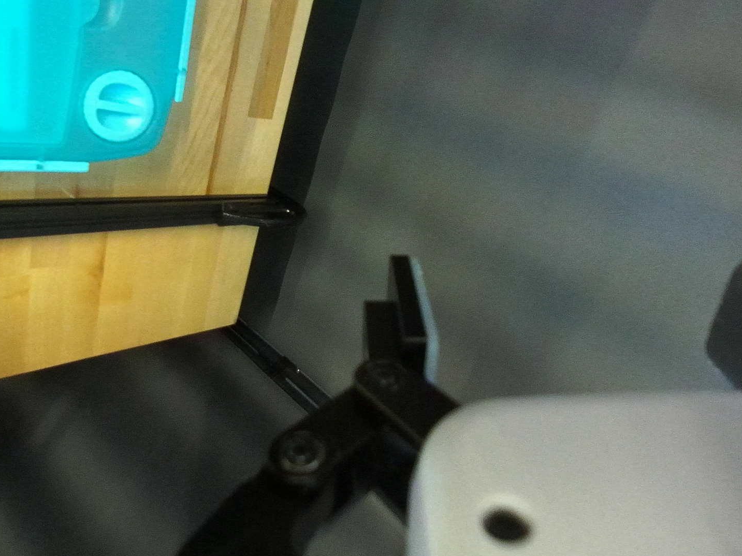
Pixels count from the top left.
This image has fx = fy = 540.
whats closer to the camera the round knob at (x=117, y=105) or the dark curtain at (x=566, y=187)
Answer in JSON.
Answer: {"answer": "round knob"}
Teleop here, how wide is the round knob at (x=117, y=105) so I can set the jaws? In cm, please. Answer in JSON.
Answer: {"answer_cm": 4.0}
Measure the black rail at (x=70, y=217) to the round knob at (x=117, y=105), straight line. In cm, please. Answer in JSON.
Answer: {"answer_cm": 12.1}
